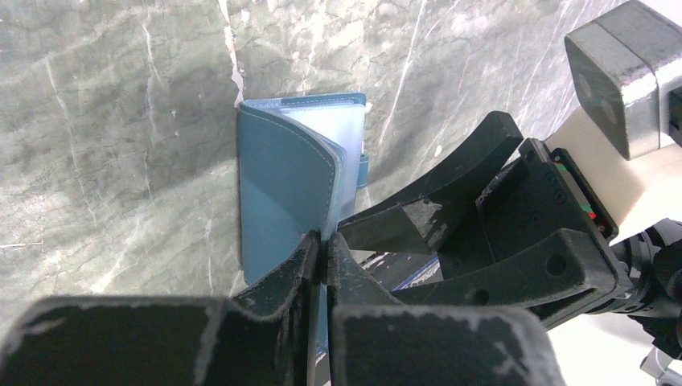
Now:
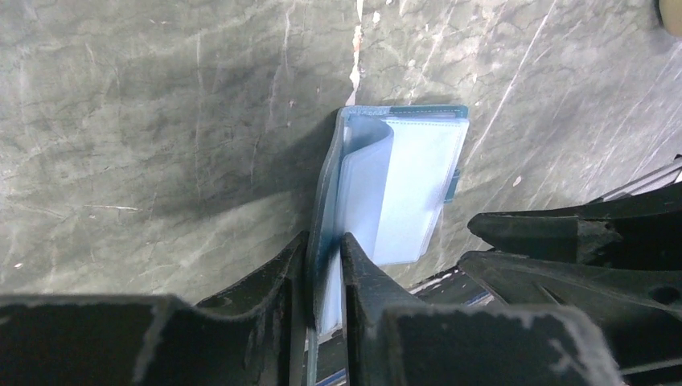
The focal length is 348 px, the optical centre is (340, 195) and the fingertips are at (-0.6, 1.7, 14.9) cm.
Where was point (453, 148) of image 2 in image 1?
[358, 133]
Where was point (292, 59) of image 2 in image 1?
[162, 69]
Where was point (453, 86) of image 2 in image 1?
[346, 71]
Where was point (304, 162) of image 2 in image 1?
[205, 168]
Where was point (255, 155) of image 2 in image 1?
[147, 170]
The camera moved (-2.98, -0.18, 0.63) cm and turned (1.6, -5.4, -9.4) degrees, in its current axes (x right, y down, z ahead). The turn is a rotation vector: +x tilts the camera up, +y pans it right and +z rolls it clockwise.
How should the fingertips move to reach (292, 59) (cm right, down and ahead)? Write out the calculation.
Match in image 1: (162, 69)
Lens distortion: small
With the camera's turn undone = (162, 69) rotated by (-1.6, 5.4, 9.4) degrees = (224, 61)
Shift in x = 224 - 292 = -68 px
Pixels from centre = 224 - 340 = -116 px
Depth = (focal length · move right - pixels from centre · move ahead) / shift = (348 · (-2.98) - (-116) · 0.63) / (-68) = (-1037.04 - (-73.08)) / (-68) = -963.96 / (-68) = 14.2 cm
Right of the camera = (x - centre x) · depth / focal length = (292 - 340) · 14.2 / 348 = -2.0 cm
Down from the camera = (y - centre y) · depth / focal length = (59 - 195) · 14.2 / 348 = -5.5 cm
From the fingertips = (right, down, depth) - fingertips = (-2.0, -5.5, 14.2) - (-0.6, 1.7, 14.9) = (-1.4, -7.2, -0.7) cm
Between the fingers? no
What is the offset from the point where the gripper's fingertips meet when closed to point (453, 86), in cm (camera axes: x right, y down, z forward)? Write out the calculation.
Match in image 1: (346, 71)
Lens distortion: small
With the camera's turn undone = (346, 71) rotated by (-1.6, 5.4, 9.4) degrees = (398, 86)
Shift in x = 398 - 453 = -55 px
Pixels from centre = 398 - 340 = 58 px
Depth = (focal length · move right - pixels from centre · move ahead) / shift = (348 · (-2.98) - 58 · 0.63) / (-55) = (-1037.04 - 36.54) / (-55) = -1073.58 / (-55) = 19.5 cm
Right of the camera = (x - centre x) · depth / focal length = (453 - 340) · 19.5 / 348 = 6.3 cm
Down from the camera = (y - centre y) · depth / focal length = (86 - 195) · 19.5 / 348 = -6.1 cm
From the fingertips = (right, down, depth) - fingertips = (6.3, -6.1, 19.5) - (-0.6, 1.7, 14.9) = (6.9, -7.8, 4.6) cm
Between the fingers? no
